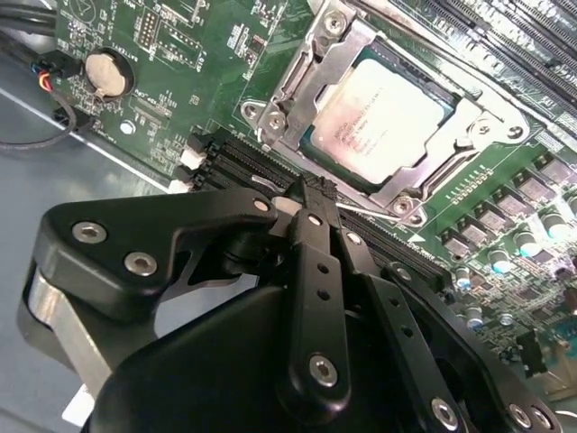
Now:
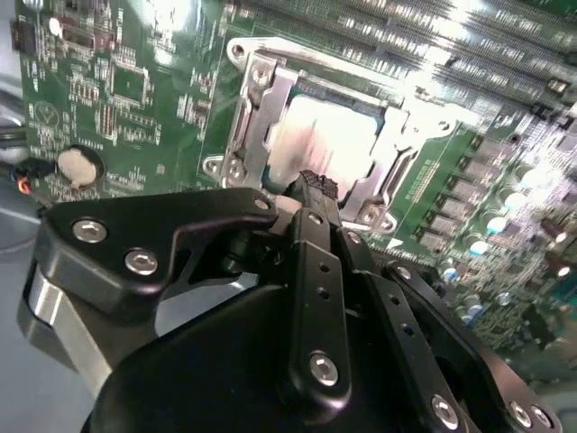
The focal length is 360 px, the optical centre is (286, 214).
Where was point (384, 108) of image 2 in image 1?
[458, 97]
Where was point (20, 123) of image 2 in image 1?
[51, 7]
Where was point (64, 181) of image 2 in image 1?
[88, 86]
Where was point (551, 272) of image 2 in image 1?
[564, 307]
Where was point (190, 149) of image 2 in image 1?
[232, 86]
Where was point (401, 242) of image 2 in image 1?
[423, 239]
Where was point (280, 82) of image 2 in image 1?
[354, 38]
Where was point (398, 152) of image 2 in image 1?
[457, 148]
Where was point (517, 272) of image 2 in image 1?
[531, 298]
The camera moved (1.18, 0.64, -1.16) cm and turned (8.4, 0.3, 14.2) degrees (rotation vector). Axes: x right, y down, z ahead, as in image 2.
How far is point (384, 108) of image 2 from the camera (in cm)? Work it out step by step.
In image 1: (458, 97)
Lens distortion: small
Corrected for the turn = (458, 97) rotated by (-8.4, -0.3, -14.2) degrees = (422, 117)
Parallax in x = 422 − 384 = 38 px
Pixels from centre = 422 − 286 = 136 px
Depth = (focal length × move right − pixels from centre × move ahead) ÷ parallax = (360 × 1.18 − 136 × (-1.16)) ÷ 38 = (424.8 − (-157.76)) ÷ 38 = 582.56 ÷ 38 = 15.3 cm
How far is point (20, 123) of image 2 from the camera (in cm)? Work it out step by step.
In image 1: (51, 7)
Lens distortion: small
Corrected for the turn = (51, 7) rotated by (-8.4, -0.3, -14.2) degrees = (27, 130)
Parallax in x = 27 − 20 = 7 px, too small to triangulate
Depth by eye ≈ 19.4 cm
